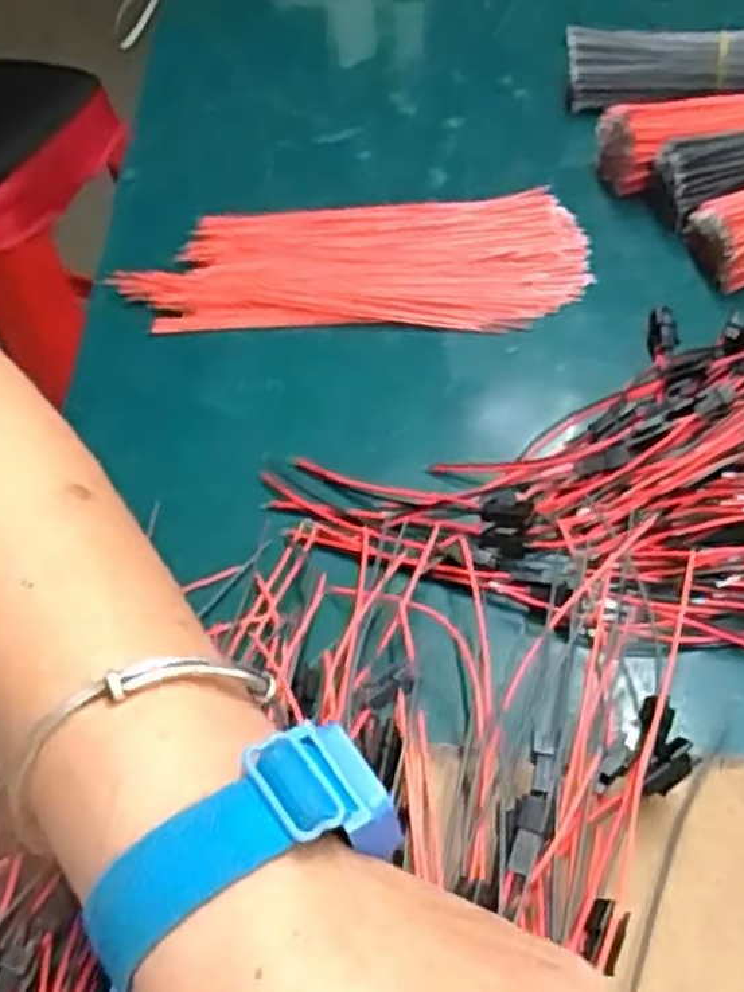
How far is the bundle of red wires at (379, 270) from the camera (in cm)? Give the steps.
Edges: (118, 292), (590, 255)
Actual span ≈ 22.2 cm
Span in the image = √((590 - 118)² + (292 - 255)²) = 473 px
Focal length ≈ 1010 px
Depth = focal length · actual span / span in the image = 1010 · 22.2 / 473 = 47.4 cm
